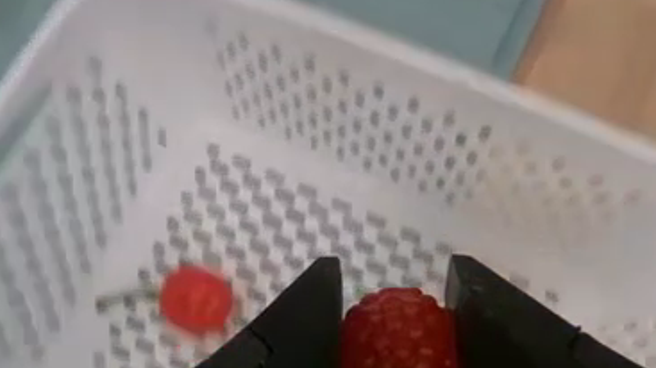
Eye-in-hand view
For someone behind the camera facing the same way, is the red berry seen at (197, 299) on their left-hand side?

yes

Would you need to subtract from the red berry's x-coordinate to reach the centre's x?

no

